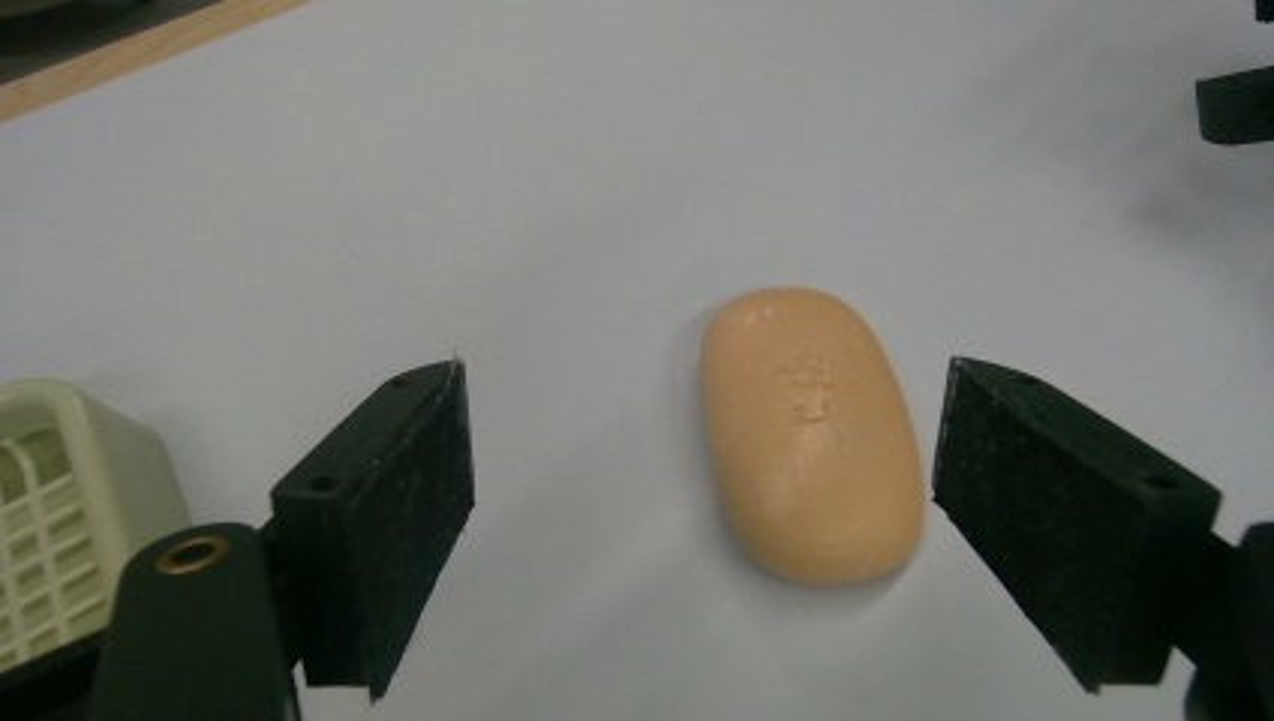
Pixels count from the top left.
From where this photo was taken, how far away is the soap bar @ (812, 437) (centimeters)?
17.4 centimeters.
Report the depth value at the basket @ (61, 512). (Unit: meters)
0.174 meters.
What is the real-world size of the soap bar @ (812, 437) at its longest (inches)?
3.5 inches.
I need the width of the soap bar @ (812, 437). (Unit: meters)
0.058 meters.
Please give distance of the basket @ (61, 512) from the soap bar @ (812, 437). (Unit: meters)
0.202 meters.
